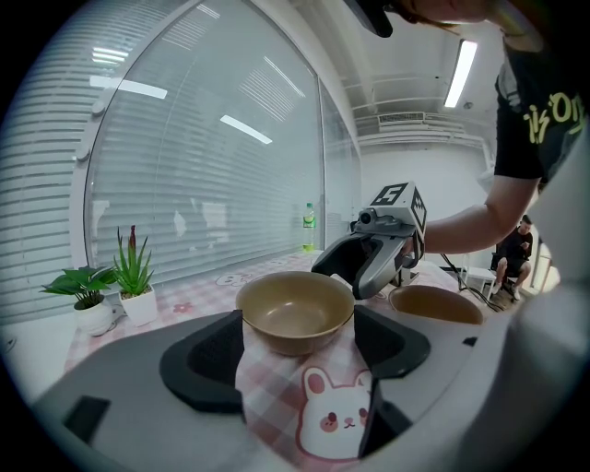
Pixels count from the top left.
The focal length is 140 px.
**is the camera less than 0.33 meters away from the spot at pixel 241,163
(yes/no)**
no

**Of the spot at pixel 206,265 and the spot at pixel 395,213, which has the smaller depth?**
Should be the spot at pixel 395,213.

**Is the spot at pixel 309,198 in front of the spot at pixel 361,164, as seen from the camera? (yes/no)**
yes

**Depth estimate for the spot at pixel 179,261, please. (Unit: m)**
I'd estimate 0.283 meters.

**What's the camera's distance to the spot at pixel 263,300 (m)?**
Around 0.125 meters.

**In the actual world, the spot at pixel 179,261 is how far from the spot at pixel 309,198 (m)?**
Best guess: 0.725 meters.

